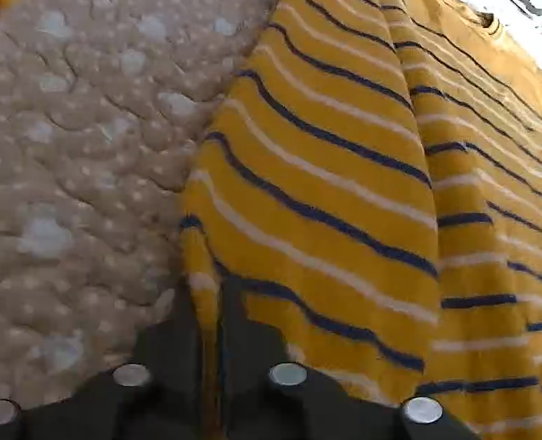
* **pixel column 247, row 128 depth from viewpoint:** 16 centimetres.
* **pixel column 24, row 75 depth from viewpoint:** 14 centimetres.
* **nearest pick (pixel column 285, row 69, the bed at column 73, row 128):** The bed at column 73, row 128.
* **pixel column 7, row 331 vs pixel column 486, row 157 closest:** Pixel column 7, row 331.
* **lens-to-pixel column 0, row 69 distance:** 13 centimetres.
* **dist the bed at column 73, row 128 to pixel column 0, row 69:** 4 centimetres.
